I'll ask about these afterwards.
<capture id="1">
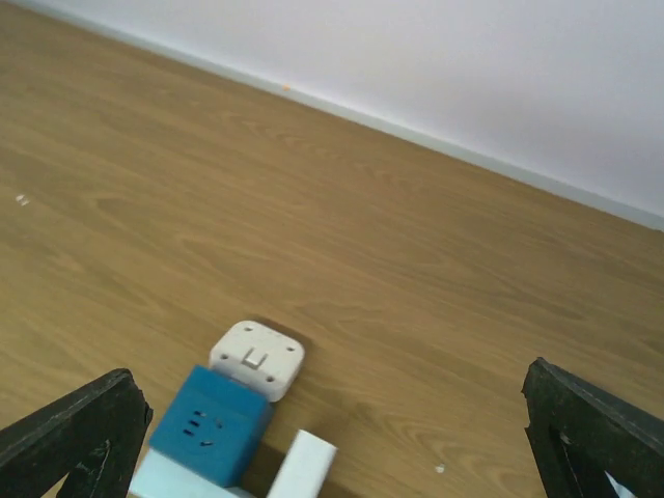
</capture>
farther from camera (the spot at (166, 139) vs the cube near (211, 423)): spot at (166, 139)
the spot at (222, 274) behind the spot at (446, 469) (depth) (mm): 77
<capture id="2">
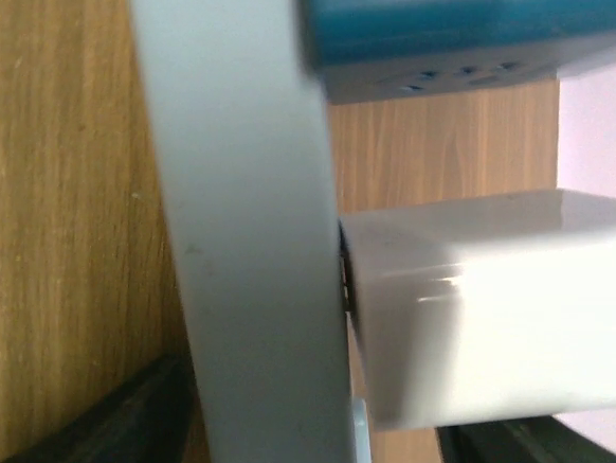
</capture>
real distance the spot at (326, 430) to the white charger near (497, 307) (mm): 33
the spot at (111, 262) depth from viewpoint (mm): 87
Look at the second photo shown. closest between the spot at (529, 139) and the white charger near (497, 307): white charger near (497, 307)
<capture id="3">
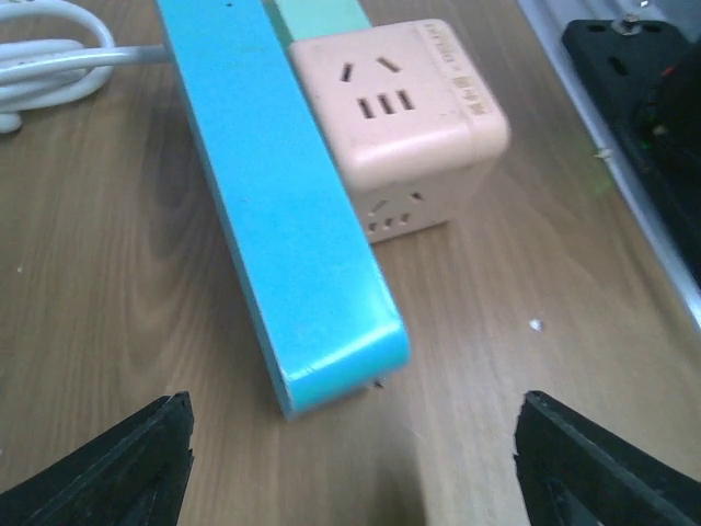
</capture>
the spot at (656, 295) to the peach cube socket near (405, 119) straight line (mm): 125
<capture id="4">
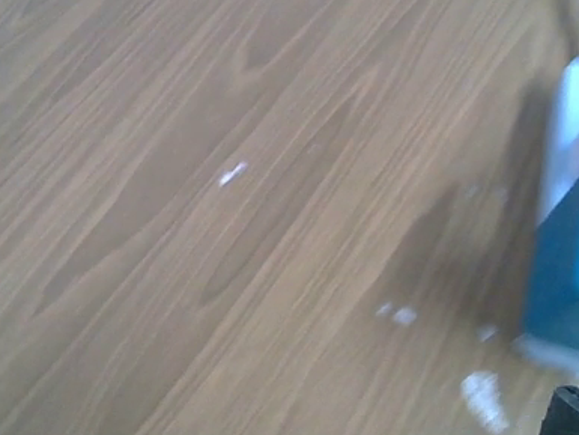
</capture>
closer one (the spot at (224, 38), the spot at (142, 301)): spot at (142, 301)
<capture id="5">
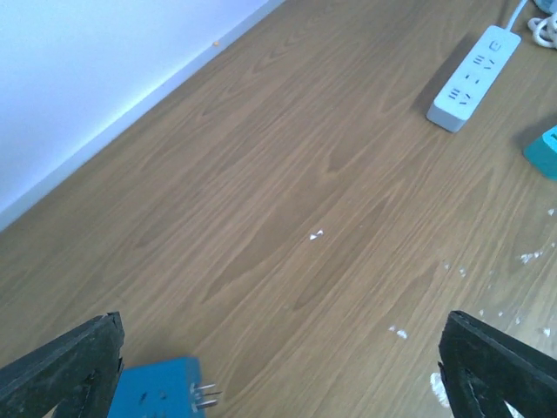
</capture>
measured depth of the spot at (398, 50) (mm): 468
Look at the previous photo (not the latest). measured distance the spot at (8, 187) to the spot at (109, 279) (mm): 90
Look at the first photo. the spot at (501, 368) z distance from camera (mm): 349
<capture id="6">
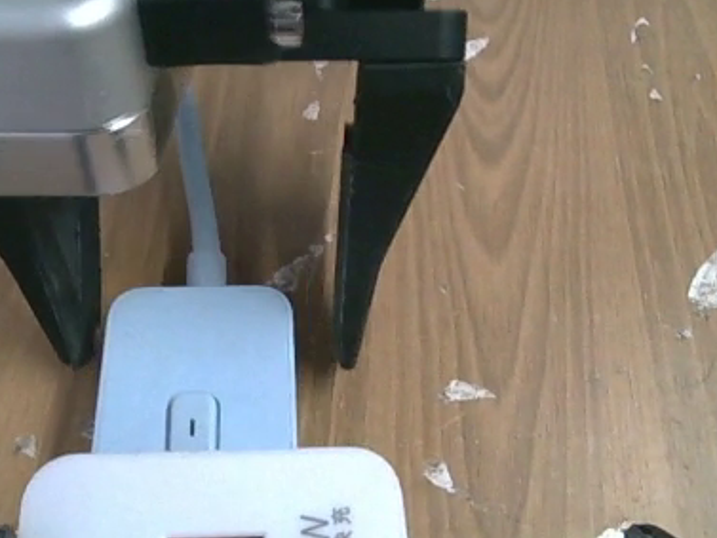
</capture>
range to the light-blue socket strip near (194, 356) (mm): 165
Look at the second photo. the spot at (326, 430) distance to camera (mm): 67
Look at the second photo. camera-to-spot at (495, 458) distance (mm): 73
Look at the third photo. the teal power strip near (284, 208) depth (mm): 114
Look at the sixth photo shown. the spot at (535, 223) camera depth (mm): 233
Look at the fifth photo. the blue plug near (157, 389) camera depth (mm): 244
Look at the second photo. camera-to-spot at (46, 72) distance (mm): 77
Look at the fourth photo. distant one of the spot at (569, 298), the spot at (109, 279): spot at (109, 279)
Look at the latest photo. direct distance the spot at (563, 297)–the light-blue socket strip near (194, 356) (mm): 109
